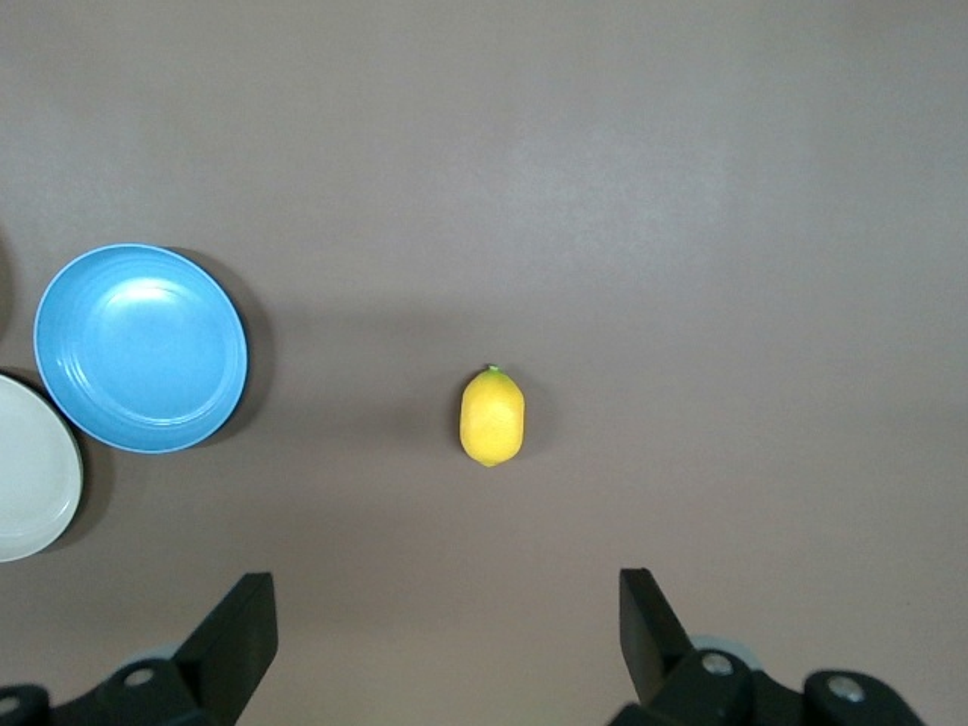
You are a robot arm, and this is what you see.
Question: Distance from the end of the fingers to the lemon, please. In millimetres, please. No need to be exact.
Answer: 342 millimetres

